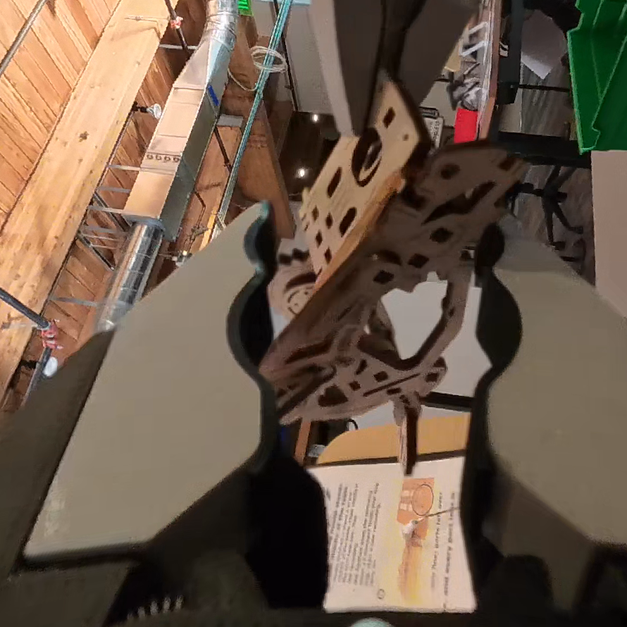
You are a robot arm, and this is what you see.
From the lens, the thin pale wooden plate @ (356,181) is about 0.12m away.
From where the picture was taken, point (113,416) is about 0.08m away.
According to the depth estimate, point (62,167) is 3.78m from the camera.
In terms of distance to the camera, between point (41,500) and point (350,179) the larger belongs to point (350,179).
